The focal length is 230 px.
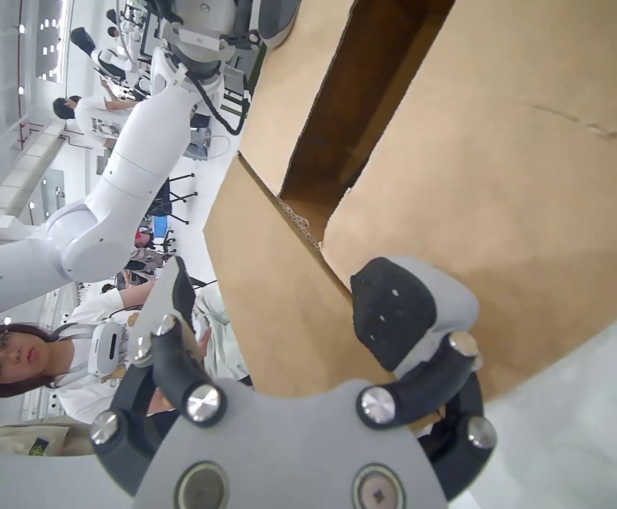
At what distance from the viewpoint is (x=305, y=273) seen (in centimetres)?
16.5

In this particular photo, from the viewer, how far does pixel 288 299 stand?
6.85 inches

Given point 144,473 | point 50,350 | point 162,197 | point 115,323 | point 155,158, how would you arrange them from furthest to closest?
point 162,197
point 115,323
point 50,350
point 155,158
point 144,473

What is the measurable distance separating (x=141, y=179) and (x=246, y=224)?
235 millimetres

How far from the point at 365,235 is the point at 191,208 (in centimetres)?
364.7

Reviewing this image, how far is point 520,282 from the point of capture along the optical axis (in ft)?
0.248

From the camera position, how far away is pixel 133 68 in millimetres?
2129

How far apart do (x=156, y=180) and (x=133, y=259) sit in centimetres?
389.5

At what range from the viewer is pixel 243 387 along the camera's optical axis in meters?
0.060

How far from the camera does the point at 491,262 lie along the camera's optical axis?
3.21 inches

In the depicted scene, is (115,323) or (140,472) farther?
(115,323)

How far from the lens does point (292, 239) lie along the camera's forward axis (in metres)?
0.179

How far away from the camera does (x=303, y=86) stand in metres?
0.185

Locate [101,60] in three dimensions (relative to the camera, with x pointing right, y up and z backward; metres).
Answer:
(-1.909, 1.808, -2.043)

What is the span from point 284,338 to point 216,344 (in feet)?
2.489

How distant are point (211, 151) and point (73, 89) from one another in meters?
4.426

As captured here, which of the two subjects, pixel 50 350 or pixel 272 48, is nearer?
pixel 272 48

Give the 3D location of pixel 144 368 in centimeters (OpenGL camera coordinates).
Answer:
(-5.2, -4.2, -7.6)

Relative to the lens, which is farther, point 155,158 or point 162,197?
point 162,197

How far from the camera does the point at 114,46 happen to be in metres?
2.189

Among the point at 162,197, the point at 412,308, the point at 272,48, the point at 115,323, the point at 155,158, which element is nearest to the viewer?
the point at 412,308

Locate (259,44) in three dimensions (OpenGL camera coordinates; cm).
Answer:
(-3.9, 20.3, -22.1)

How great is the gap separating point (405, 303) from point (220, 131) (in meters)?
3.113
